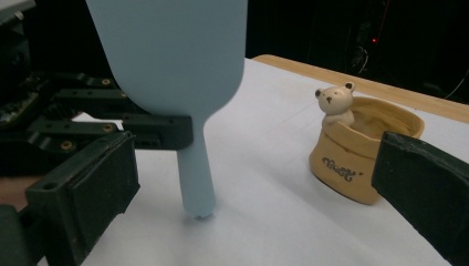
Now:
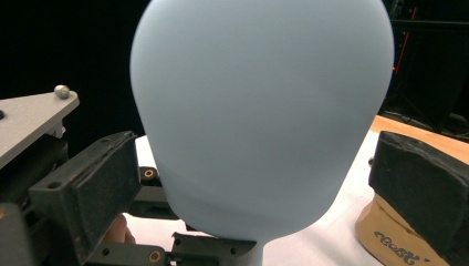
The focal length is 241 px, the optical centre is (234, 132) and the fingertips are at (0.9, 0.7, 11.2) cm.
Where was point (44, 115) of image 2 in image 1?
out of view
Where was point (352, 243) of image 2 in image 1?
[306, 174]
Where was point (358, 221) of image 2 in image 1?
[310, 153]
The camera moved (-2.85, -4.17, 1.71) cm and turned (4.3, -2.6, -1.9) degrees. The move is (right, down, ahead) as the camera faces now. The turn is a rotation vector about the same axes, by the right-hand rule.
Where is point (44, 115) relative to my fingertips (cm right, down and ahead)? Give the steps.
In image 1: out of view, so can't triangulate
Depth by eye ≈ 10.0 cm
Right of the camera = (x - centre x) × depth / focal length = (44 - 234) × 10.0 / 241 = -7.9 cm
Down from the camera = (y - centre y) × depth / focal length = (115 - 132) × 10.0 / 241 = -0.7 cm
From the fingertips = (right, down, depth) - fingertips = (-7.9, -0.7, 10.0) - (0.9, 0.7, 11.2) = (-8.8, -1.4, -1.2) cm
If I closed now, would that point be between the fingertips? no
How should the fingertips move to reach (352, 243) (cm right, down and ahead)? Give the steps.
In image 1: (306, 174)
Lens distortion: small
Without the rotation = (306, 174) rotated by (-4.3, 2.6, 1.9) degrees = (318, 196)
Disparity in y = 196 - 243 = -47 px
Pixels from centre = 196 - 132 = 64 px
Depth = (focal length × move down - pixels from centre × move ahead) / disparity = (241 × (-4.17) - 64 × 1.71) / (-47) = (-1004.97 - 109.44) / (-47) = -1114.41 / (-47) = 23.7 cm
Right of the camera = (x - centre x) × depth / focal length = (352 - 234) × 23.7 / 241 = 11.6 cm
Down from the camera = (y - centre y) × depth / focal length = (243 - 132) × 23.7 / 241 = 10.9 cm
From the fingertips = (right, down, depth) - fingertips = (11.6, 10.9, 23.7) - (0.9, 0.7, 11.2) = (10.7, 10.2, 12.5) cm
If I closed now, would that point be between the fingertips? no
